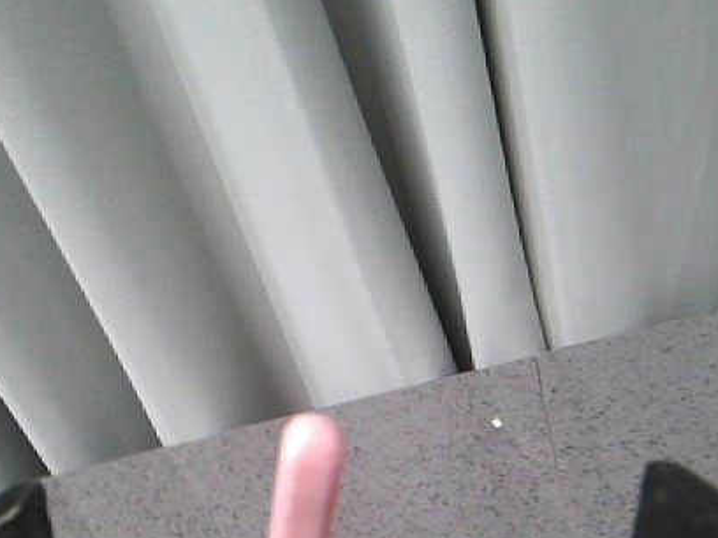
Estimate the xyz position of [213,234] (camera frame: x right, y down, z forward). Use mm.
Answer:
(-84, -20, 502)

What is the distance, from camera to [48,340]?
1.713ft

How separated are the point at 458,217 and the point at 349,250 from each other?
0.059m

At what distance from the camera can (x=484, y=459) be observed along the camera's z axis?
1.353 feet

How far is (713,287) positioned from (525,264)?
0.112 m

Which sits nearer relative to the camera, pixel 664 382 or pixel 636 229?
pixel 664 382

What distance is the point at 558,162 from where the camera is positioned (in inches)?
16.71

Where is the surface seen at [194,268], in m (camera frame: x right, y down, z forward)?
(-0.096, 0.000, 0.500)

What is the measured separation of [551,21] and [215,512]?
0.956 feet

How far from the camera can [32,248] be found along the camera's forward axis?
50.2cm

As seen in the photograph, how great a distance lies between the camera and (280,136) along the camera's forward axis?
1.399 feet

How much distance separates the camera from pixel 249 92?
1.378 feet

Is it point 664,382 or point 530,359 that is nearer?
point 664,382

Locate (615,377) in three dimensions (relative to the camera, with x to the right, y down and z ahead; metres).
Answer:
(0.127, 0.054, 0.434)

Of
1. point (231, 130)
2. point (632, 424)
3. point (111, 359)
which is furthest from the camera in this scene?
point (111, 359)

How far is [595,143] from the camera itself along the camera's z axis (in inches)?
16.74

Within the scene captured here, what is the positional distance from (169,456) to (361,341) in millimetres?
137

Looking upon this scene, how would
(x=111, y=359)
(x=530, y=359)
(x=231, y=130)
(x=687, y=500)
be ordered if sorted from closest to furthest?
(x=687, y=500), (x=231, y=130), (x=530, y=359), (x=111, y=359)

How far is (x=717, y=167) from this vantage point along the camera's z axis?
1.516ft

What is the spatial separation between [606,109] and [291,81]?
15.0 centimetres

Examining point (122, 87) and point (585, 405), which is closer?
point (585, 405)

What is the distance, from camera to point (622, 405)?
414 mm

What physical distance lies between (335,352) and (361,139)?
12.8 centimetres
